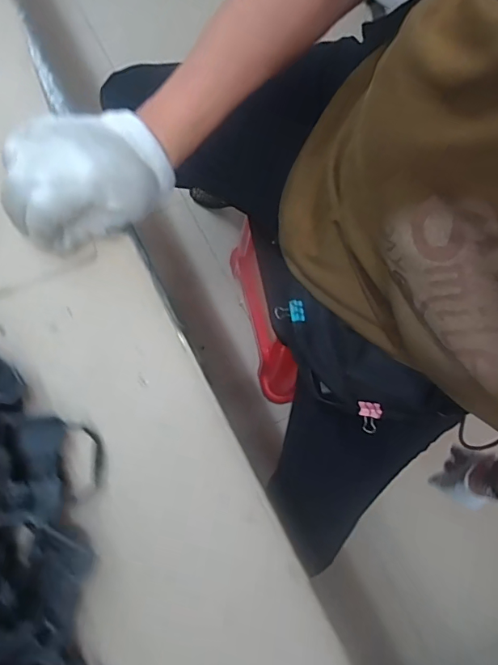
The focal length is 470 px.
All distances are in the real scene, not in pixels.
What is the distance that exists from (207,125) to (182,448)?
262 millimetres

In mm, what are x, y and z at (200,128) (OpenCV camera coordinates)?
(-40, -170, 387)

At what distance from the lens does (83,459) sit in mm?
348

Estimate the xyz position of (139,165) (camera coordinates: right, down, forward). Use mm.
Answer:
(-90, -136, 380)

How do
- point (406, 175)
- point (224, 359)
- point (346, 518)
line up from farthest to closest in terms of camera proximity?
point (224, 359) → point (346, 518) → point (406, 175)

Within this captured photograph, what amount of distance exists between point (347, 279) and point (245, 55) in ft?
0.631

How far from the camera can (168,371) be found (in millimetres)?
368

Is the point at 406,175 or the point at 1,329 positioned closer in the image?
the point at 406,175

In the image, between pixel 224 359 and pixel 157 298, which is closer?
pixel 157 298

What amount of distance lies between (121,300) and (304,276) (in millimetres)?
163

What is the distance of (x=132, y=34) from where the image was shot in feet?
4.275

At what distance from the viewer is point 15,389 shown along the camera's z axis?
0.334 metres

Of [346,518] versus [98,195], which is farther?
[346,518]

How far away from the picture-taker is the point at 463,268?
25.1 cm

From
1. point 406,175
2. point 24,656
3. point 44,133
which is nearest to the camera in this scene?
point 406,175

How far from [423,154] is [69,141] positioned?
10.38 inches

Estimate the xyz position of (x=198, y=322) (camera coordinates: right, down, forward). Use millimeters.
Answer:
(-117, -23, 1080)

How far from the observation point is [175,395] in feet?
1.199

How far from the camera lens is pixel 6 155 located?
0.349 metres

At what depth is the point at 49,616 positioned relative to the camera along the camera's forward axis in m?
0.296

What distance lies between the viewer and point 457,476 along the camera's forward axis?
679mm

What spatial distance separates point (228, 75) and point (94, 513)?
0.343 metres

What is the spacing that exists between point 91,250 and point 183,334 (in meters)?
0.106
